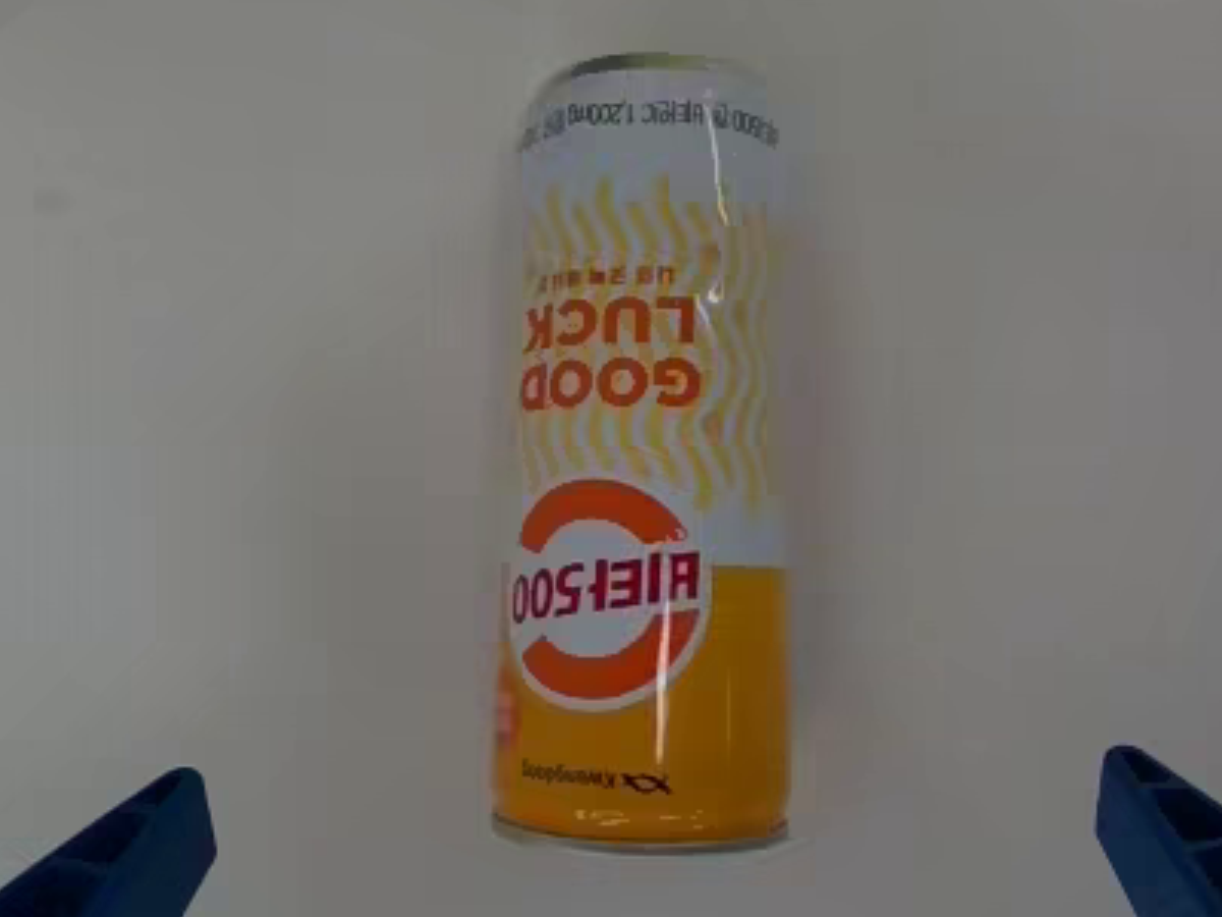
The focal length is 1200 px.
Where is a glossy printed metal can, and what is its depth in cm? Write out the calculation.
Pixel: (652, 453)
Opposite edges: (641, 56), (641, 848)
Span in the image = 848 - 56 = 792 px
Physical span ~ 13.1 cm
Distance = focal length * physical span / span in the image = 1200 * 13.1 / 792 = 19.8 cm
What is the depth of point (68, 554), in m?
0.257
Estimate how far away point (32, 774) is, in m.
0.250
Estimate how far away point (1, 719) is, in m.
0.254
